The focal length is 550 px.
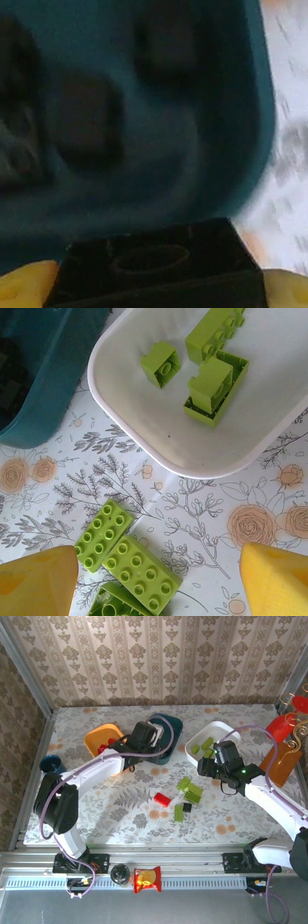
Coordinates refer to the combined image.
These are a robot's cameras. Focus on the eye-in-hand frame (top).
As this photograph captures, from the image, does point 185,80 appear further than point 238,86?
Yes

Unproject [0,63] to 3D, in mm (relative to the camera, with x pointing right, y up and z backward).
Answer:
(-61, 36, -214)

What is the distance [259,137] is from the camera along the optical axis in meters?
0.178

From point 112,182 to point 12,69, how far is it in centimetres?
6.4

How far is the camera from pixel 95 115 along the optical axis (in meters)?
0.211

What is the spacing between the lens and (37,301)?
0.273ft

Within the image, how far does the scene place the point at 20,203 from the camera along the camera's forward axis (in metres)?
0.235

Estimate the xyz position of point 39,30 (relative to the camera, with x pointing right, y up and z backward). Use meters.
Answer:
(-0.053, 0.058, -0.250)

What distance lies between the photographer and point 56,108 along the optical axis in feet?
0.694

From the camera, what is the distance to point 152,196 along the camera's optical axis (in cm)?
23.7

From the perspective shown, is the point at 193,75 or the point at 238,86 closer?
the point at 238,86

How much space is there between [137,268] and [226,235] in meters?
0.016

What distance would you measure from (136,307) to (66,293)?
1.1 centimetres

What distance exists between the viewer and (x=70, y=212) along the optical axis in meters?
0.235

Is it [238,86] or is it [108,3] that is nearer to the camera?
[238,86]

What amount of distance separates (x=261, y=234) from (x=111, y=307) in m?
0.175

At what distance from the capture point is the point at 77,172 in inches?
9.37

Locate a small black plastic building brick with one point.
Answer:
[155,295]
